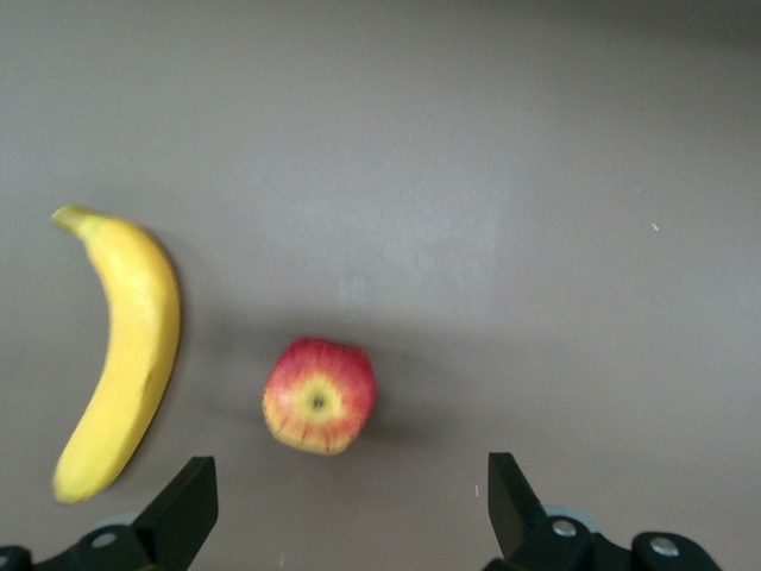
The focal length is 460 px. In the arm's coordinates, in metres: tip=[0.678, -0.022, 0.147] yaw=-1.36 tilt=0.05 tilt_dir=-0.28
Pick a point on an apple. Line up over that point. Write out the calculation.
Apple: pixel (321, 389)
Where the gripper would land: (362, 390)
Gap right in the picture ≈ -0.023 m
Gap up in the picture ≈ 0.002 m
Picture right, in the arm's axes = (cos(yaw), sin(yaw)) = (cos(-1.36), sin(-1.36)) = (0.209, -0.978)
Picture up, in the arm's axes = (-sin(yaw), cos(yaw)) = (0.978, 0.209)
Move = gap right × picture right + gap up × picture up = -0.023 × (0.209, -0.978) + 0.002 × (0.978, 0.209) = (-0.003, 0.023) m
Goal = tip + move = (0.678, -0.022) + (-0.003, 0.023) = (0.675, 0.001) m
Length of the move = √((-0.003)² + 0.023²) = 0.023 m
Lined up before moving (within 0.02 m)? 0.023 ≥ 0.02, so no
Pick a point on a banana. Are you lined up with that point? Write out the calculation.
Banana: pixel (133, 267)
Where the gripper would land: (362, 390)
Gap right in the picture ≈ -0.143 m
Gap up in the picture ≈ 0.074 m
Picture right, in the arm's axes = (cos(yaw), sin(yaw)) = (cos(-1.36), sin(-1.36)) = (0.209, -0.978)
Picture up, in the arm's axes = (-sin(yaw), cos(yaw)) = (0.978, 0.209)
Move = gap right × picture right + gap up × picture up = -0.143 × (0.209, -0.978) + 0.074 × (0.978, 0.209) = (0.042, 0.155) m
Goal = tip + move = (0.678, -0.022) + (0.042, 0.155) = (0.720, 0.133) m
Length of the move = √(0.042² + 0.155²) = 0.161 m
Lined up (within 0.02 m)? 0.161 ≥ 0.02, so no
